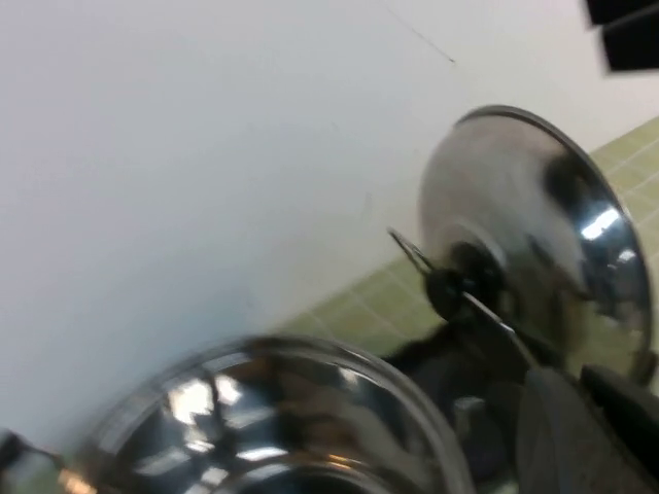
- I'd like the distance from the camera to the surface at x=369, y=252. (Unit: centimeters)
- 60.2 cm.
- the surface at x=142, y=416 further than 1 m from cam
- no
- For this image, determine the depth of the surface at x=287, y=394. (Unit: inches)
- It's about 18.3 in away.
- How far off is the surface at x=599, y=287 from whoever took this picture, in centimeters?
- I'd say 37.5 cm.
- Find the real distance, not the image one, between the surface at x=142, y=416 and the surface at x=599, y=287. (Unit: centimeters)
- Close to 31.1 cm.
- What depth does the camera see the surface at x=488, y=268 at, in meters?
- Around 0.449 m.
